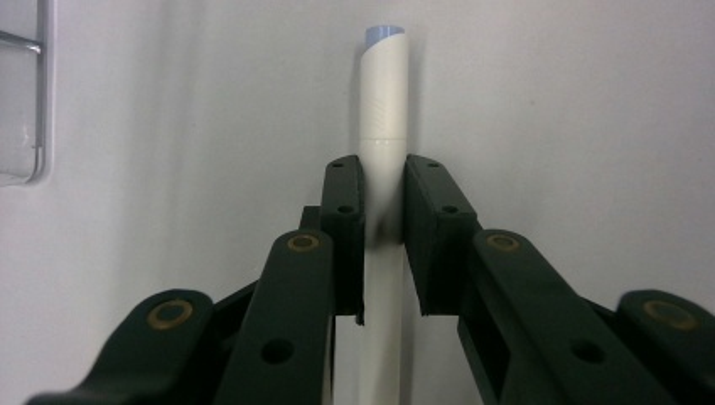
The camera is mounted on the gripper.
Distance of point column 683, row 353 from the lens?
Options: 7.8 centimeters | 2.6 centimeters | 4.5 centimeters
4.5 centimeters
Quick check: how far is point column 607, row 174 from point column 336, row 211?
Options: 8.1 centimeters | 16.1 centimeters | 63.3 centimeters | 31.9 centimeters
8.1 centimeters
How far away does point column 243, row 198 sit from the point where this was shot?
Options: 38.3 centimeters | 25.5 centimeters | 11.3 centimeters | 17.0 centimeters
11.3 centimeters
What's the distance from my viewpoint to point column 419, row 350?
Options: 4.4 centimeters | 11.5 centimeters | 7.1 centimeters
11.5 centimeters
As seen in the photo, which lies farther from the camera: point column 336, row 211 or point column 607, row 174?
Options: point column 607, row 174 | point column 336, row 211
point column 607, row 174
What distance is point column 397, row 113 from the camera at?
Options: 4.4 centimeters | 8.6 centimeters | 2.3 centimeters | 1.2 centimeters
8.6 centimeters
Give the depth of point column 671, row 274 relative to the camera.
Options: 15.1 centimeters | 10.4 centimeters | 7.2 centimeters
10.4 centimeters
